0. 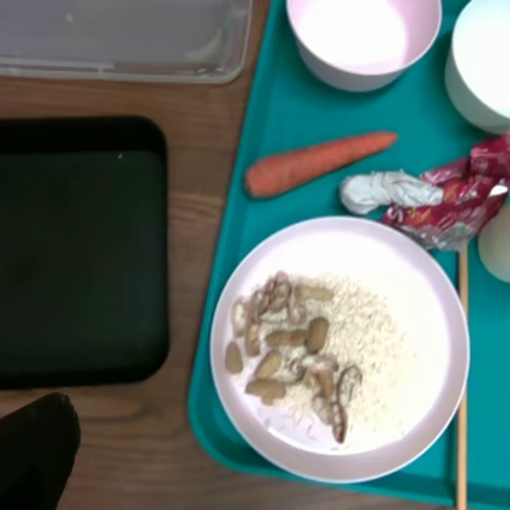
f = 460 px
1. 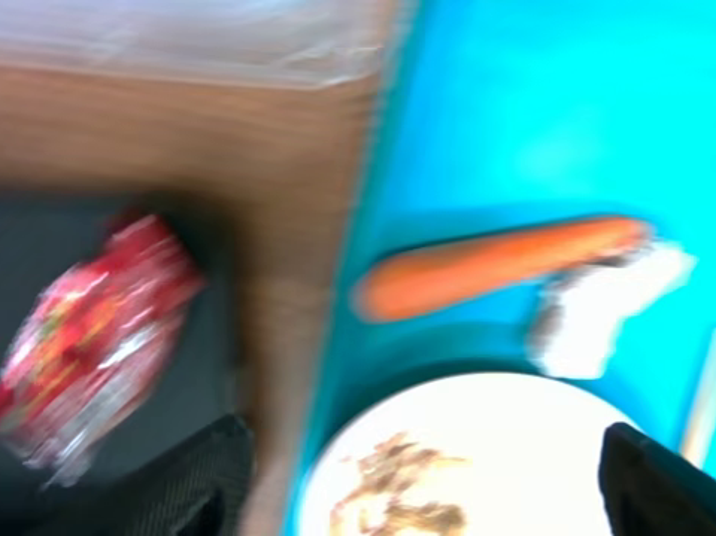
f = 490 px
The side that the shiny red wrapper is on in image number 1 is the left.
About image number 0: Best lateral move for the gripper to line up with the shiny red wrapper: right.
